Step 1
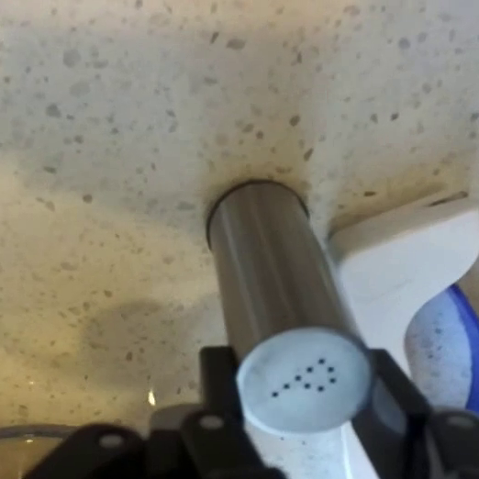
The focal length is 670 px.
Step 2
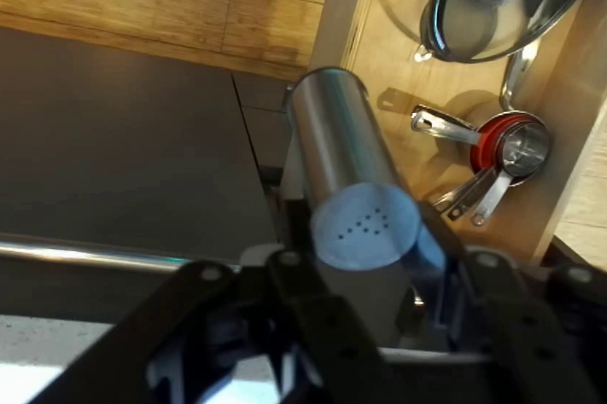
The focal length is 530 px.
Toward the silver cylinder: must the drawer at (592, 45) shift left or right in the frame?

Left

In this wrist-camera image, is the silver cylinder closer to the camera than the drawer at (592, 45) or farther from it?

Closer

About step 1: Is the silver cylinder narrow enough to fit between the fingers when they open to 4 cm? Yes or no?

Yes

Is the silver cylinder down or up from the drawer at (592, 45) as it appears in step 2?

Down

